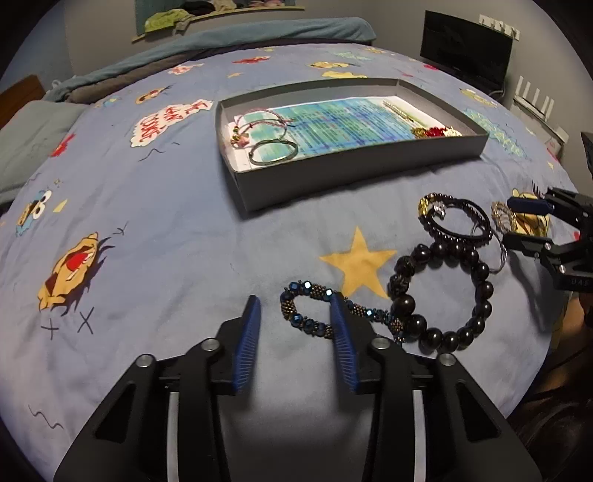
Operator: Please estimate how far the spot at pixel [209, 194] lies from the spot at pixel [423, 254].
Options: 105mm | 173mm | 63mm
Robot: 173mm
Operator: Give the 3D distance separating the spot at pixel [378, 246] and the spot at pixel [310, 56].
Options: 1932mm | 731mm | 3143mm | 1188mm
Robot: 731mm
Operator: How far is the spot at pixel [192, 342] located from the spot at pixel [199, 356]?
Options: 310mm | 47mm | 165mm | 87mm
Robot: 47mm
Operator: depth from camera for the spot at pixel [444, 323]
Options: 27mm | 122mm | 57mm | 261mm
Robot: 122mm
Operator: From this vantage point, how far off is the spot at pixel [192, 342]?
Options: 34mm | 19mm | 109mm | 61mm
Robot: 109mm
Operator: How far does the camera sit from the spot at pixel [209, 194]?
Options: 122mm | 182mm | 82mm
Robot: 182mm
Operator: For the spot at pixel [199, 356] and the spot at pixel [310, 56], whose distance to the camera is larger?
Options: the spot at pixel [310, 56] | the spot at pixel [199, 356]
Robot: the spot at pixel [310, 56]
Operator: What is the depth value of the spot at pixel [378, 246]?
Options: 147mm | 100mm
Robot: 147mm
